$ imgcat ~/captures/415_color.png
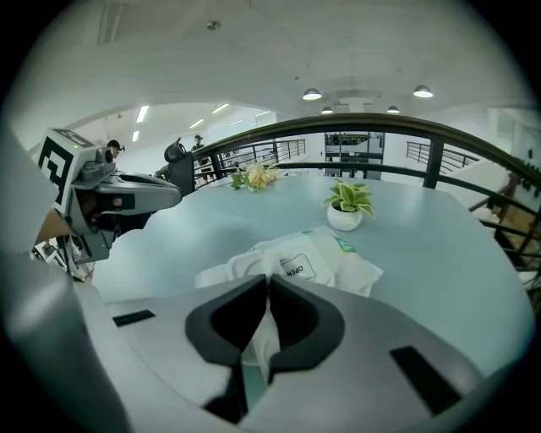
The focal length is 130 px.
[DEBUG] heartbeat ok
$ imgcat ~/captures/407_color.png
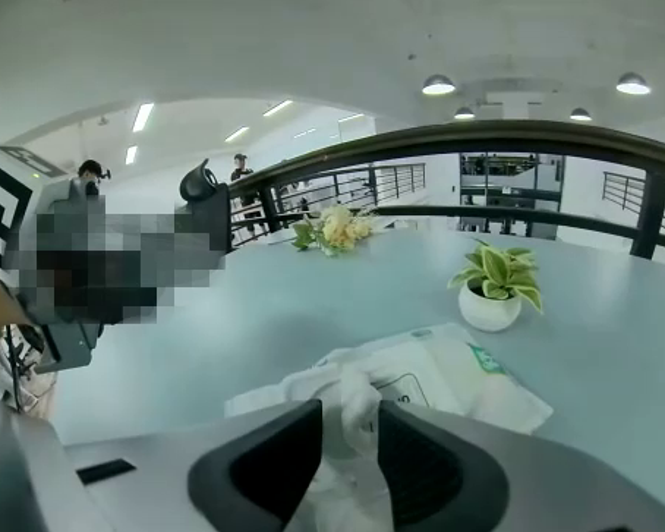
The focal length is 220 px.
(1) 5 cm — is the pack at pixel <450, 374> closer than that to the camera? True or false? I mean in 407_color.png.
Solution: False
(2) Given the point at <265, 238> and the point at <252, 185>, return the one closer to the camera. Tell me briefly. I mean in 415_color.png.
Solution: It's the point at <265, 238>.
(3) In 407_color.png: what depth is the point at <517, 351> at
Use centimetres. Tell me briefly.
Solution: That's 14.7 cm.
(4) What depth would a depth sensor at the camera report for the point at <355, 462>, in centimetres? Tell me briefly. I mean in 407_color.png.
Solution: Approximately 8.0 cm.
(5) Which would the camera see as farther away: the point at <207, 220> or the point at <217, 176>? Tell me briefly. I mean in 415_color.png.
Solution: The more distant is the point at <217, 176>.
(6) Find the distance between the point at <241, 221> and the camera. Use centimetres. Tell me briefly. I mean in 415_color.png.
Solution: Roughly 29.1 cm from the viewpoint.
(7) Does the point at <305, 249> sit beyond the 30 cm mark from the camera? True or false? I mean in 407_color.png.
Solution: True
